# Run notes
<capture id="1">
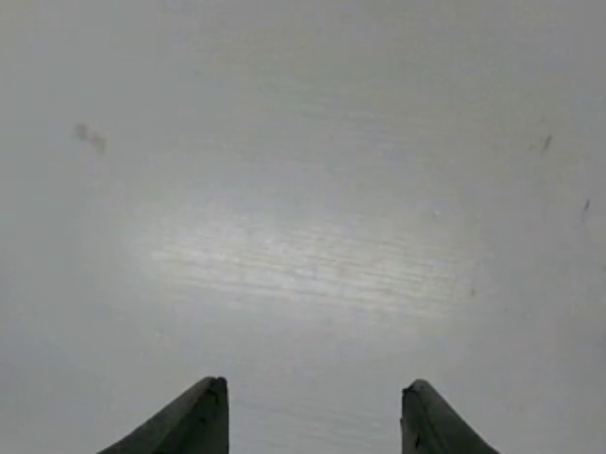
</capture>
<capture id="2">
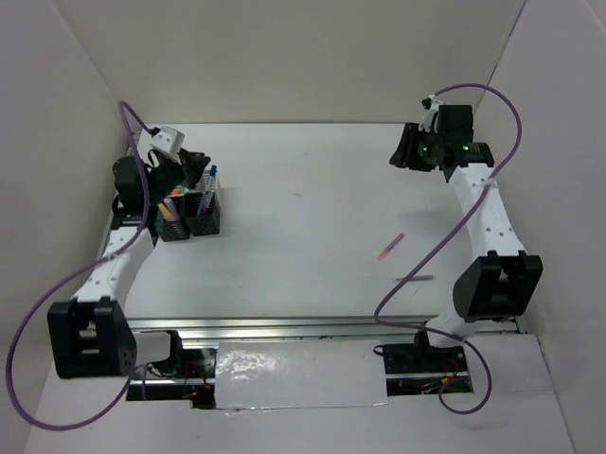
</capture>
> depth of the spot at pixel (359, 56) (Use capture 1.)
Roughly 400 millimeters.
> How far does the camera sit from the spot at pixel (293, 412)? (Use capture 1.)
Roughly 402 millimeters.
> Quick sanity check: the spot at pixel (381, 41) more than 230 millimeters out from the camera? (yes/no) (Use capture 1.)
Yes.
